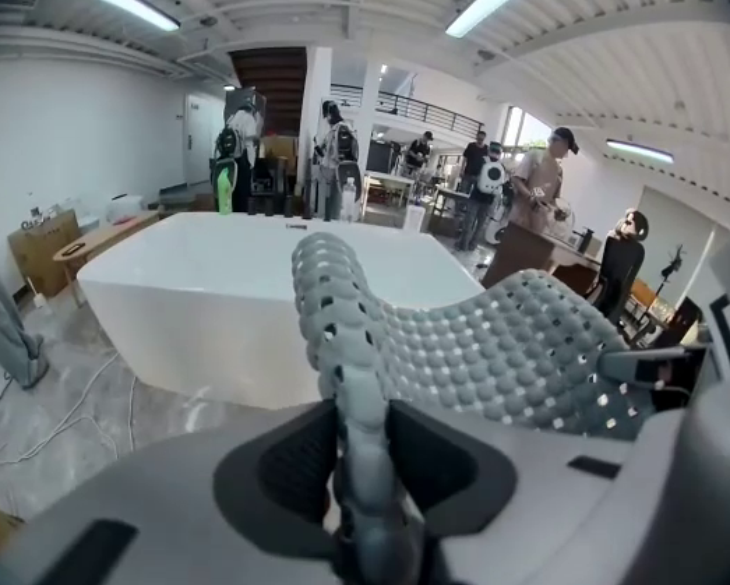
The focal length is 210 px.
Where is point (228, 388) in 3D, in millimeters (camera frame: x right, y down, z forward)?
(-396, 276, 512)

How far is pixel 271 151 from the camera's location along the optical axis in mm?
2615

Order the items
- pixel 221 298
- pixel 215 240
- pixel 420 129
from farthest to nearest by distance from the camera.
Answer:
pixel 420 129
pixel 215 240
pixel 221 298

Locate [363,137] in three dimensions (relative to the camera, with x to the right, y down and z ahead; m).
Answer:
(-0.022, -2.277, 2.707)

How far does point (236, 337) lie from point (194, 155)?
548.0cm

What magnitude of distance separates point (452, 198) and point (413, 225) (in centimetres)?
259.0

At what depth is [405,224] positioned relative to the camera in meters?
1.090

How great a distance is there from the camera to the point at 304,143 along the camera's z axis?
283.4 cm

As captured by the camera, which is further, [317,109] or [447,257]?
[317,109]

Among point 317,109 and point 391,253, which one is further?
point 317,109

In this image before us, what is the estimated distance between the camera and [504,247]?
4.636 ft

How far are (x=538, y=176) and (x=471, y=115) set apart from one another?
7932 millimetres

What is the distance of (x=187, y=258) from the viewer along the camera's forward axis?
557mm

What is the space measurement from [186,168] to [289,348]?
532.1 cm

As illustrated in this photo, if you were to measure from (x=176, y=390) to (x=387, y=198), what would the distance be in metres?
3.895

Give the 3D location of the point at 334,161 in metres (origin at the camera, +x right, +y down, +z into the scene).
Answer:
(-0.320, -1.374, 1.997)

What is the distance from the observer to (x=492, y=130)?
627.5 centimetres

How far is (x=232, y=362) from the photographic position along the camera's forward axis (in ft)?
1.594

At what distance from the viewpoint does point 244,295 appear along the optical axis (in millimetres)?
444

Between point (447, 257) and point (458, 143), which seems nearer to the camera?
point (447, 257)

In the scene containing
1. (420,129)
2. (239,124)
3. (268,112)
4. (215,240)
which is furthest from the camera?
(420,129)

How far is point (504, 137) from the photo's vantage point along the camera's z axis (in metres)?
6.116

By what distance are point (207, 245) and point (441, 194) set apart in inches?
132.65
